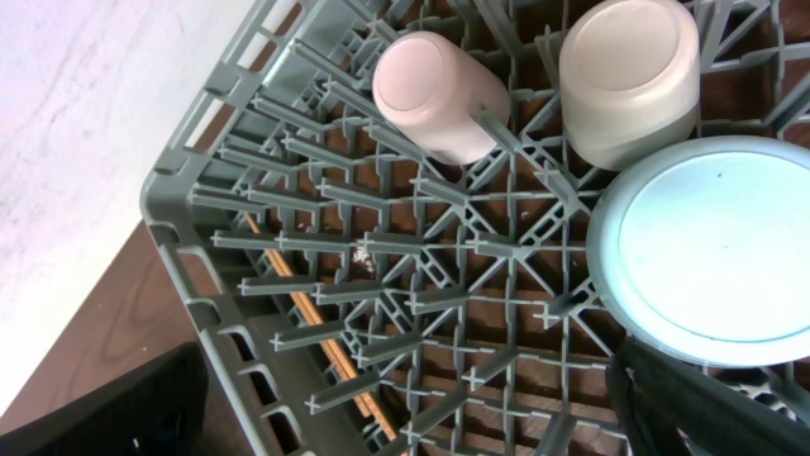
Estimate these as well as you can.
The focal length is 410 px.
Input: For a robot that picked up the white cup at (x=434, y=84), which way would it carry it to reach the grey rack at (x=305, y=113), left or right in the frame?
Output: left
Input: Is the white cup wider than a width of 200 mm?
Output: nope
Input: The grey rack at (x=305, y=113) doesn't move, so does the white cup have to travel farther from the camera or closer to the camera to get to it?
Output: farther
